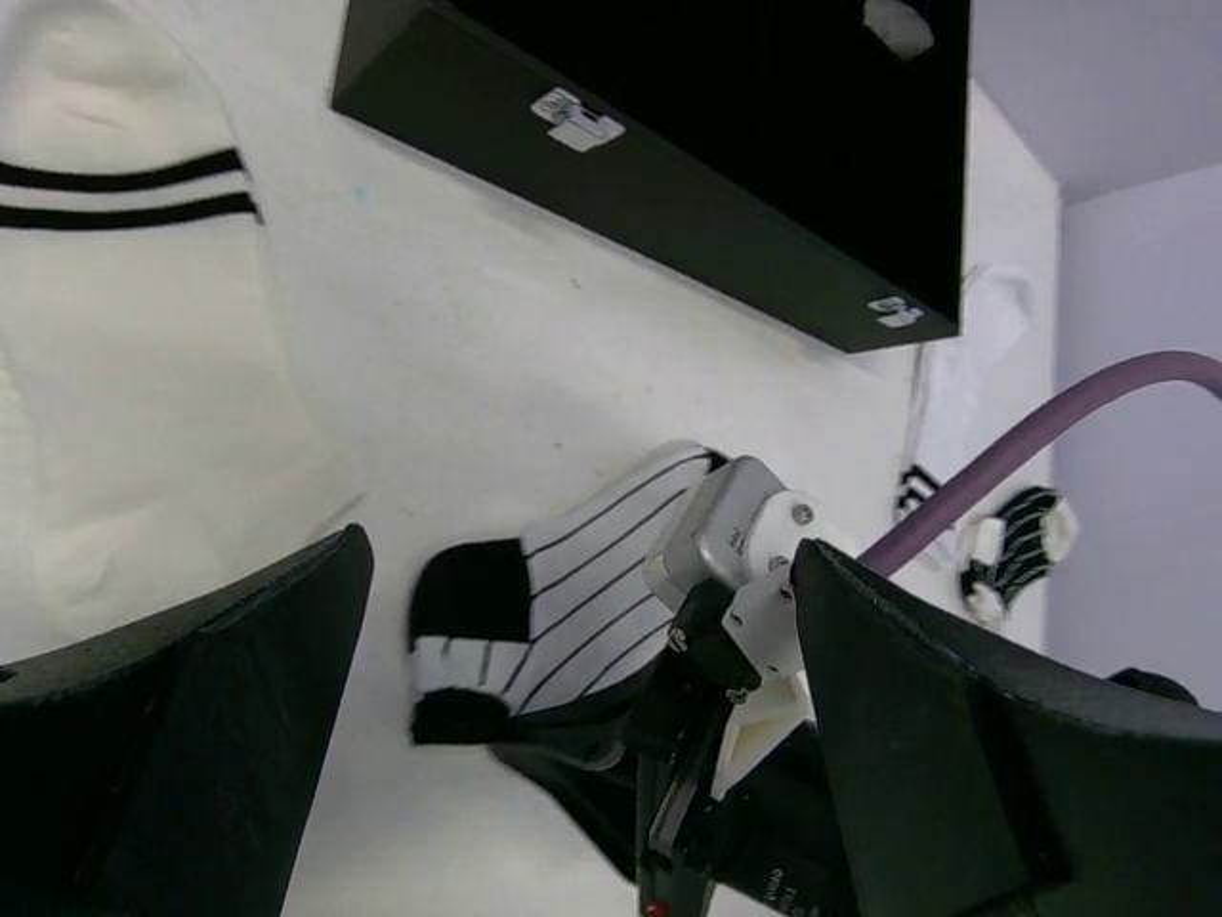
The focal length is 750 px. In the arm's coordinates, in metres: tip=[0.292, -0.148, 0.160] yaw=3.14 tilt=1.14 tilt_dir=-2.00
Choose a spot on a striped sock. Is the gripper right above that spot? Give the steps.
Striped sock: at (541, 625)
Where the gripper would land: (304, 541)
Error right in the image ≈ 0.104 m
Error up in the image ≈ -0.036 m
Image right, in the arm's axes = (cos(yaw), sin(yaw)) = (cos(3.14), sin(3.14)) = (-1.000, 0.002)
Image up, in the arm's axes = (-sin(yaw), cos(yaw)) = (-0.002, -1.000)
Move = error right · image right + error up · image up = 0.104 · (-1.000, 0.002) + (-0.036) · (-0.002, -1.000) = (-0.104, 0.036) m
Goal = tip + move = (0.292, -0.148) + (-0.104, 0.036) = (0.188, -0.112) m
Distance to move = √((-0.104)² + 0.036²) = 0.110 m
Lined up (within 0.02 m)? 0.110 ≥ 0.02, so no
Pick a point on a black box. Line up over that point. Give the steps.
Black box: at (753, 144)
Where the gripper would land: (304, 541)
Error right in the image ≈ 0.206 m
Error up in the image ≈ 0.205 m
Image right, in the arm's axes = (cos(yaw), sin(yaw)) = (cos(3.14), sin(3.14)) = (-1.000, 0.002)
Image up, in the arm's axes = (-sin(yaw), cos(yaw)) = (-0.002, -1.000)
Move = error right · image right + error up · image up = 0.206 · (-1.000, 0.002) + 0.205 · (-0.002, -1.000) = (-0.206, -0.205) m
Goal = tip + move = (0.292, -0.148) + (-0.206, -0.205) = (0.086, -0.353) m
Distance to move = √((-0.206)² + (-0.205)²) = 0.291 m
Lined up already (within 0.02 m)? 0.291 ≥ 0.02, so no
